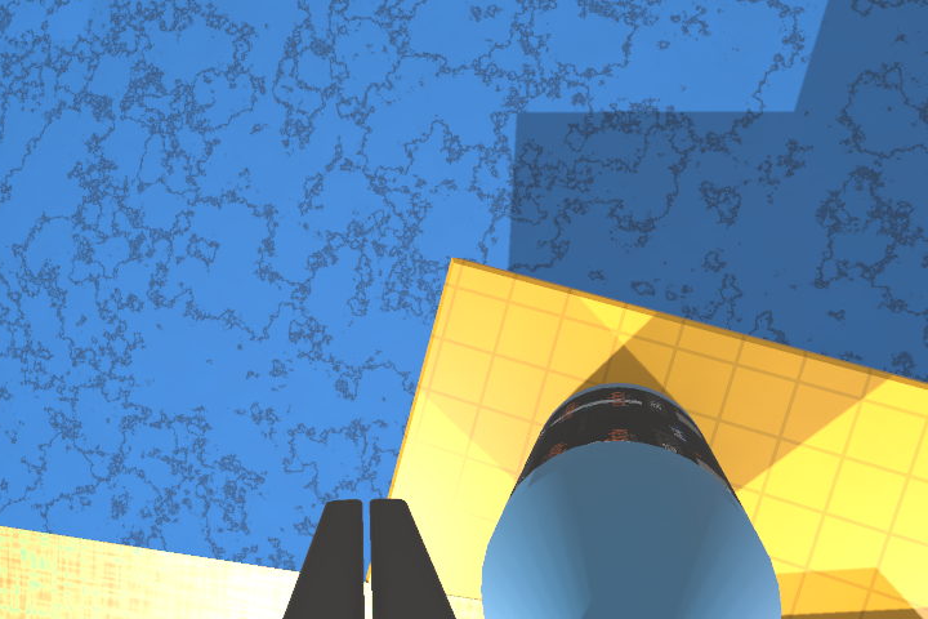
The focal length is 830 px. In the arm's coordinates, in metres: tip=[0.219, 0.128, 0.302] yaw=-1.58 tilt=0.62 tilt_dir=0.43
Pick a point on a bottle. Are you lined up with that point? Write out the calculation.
Bottle: at (625, 521)
Going straight down, the gripper lands at: (521, 363)
Gap right in the picture ~ 0.039 m
Gap up in the picture ~ -0.018 m
Picture right, in the arm's axes = (cos(yaw), sin(yaw)) = (cos(-1.58), sin(-1.58)) = (-0.009, -1.000)
Picture up, in the arm's axes = (-sin(yaw), cos(yaw)) = (1.000, -0.009)
Move = gap right * picture right + gap up * picture up = 0.039 * (-0.009, -1.000) + (-0.018) * (1.000, -0.009) = (-0.018, -0.039) m
Goal = tip + move = (0.219, 0.128) + (-0.018, -0.039) = (0.201, 0.089) m
Distance to move = sqrt((-0.018)**2 + (-0.039)**2) = 0.043 m
Lined up (within 0.02 m)? 0.043 >= 0.02, so no
